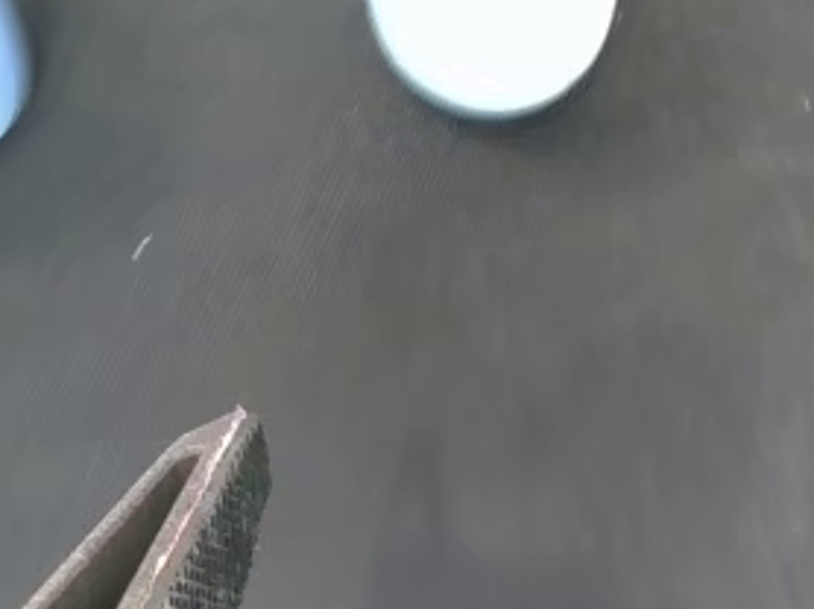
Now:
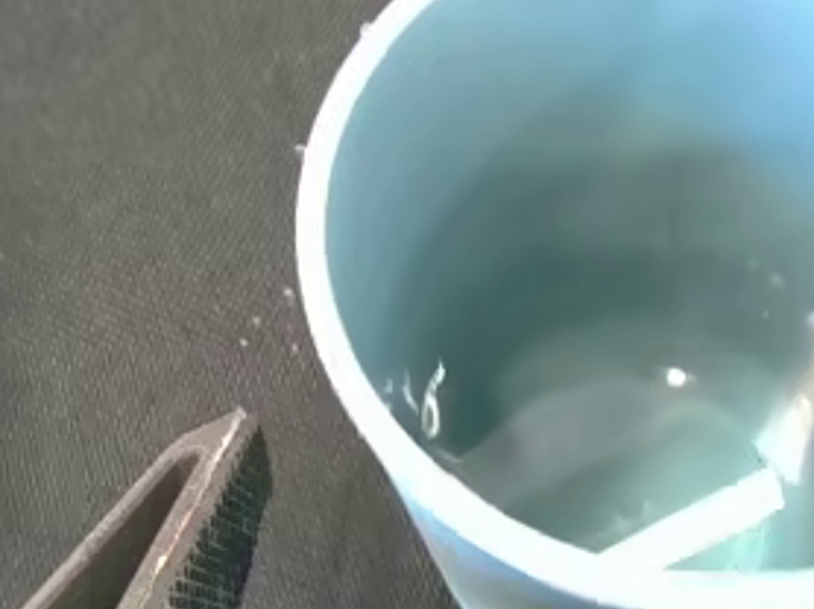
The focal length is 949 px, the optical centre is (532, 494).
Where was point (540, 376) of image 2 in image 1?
out of view
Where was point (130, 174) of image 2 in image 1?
out of view
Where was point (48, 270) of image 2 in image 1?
out of view
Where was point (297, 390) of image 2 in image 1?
out of view
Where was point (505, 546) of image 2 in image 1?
out of view
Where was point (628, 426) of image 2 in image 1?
out of view
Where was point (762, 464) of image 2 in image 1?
out of view
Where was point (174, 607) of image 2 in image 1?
on the gripper
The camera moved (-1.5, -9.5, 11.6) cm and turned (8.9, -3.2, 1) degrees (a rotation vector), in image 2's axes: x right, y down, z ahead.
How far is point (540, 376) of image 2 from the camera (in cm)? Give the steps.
Match in image 1: out of view, so can't triangulate
Depth by eye ≈ 15.0 cm
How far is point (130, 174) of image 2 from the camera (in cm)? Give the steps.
Match in image 1: out of view, so can't triangulate
Depth by eye ≈ 19.8 cm
